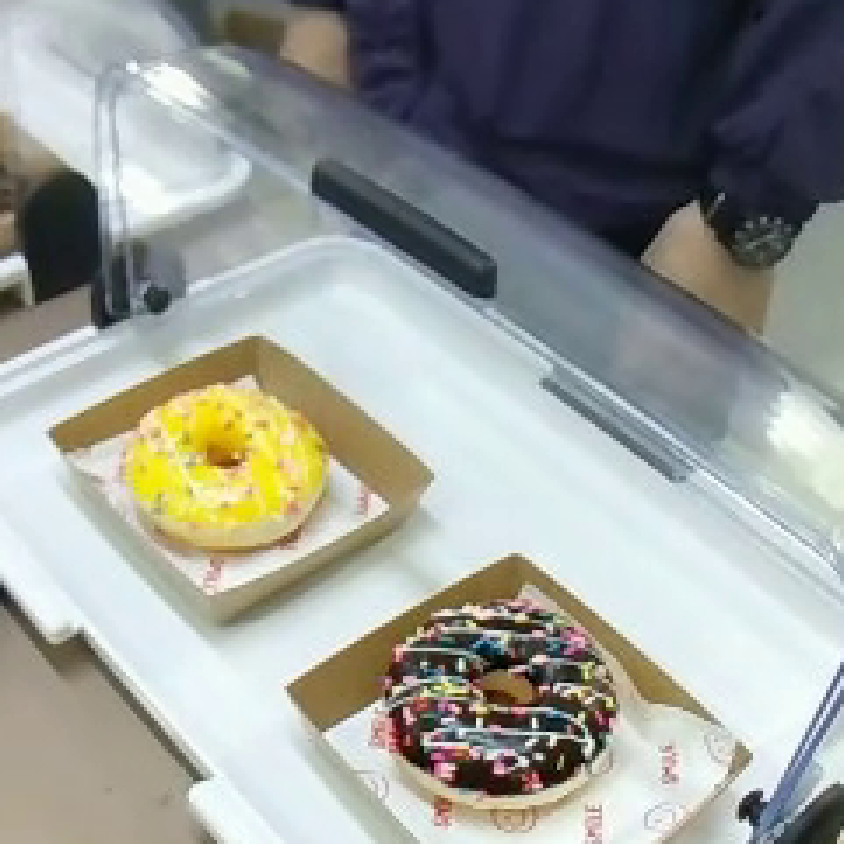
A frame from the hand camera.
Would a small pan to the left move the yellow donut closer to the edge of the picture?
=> no
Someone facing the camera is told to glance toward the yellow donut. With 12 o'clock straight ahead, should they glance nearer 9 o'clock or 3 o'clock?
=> 3 o'clock
